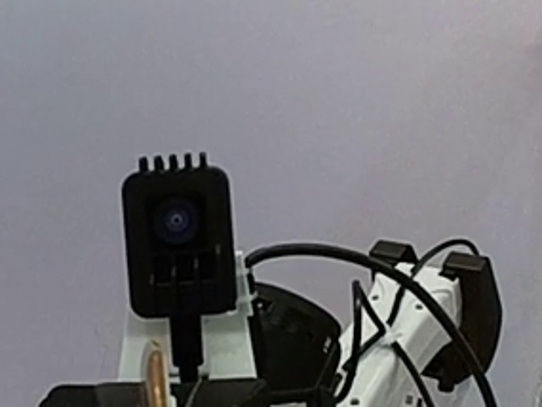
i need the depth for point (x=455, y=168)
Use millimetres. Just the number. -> 734
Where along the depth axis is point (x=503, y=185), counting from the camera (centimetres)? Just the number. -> 73.9
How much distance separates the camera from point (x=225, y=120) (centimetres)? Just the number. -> 71.6
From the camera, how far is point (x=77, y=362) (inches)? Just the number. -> 28.8
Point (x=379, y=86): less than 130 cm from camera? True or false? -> true
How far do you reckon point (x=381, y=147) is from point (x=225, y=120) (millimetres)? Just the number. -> 181
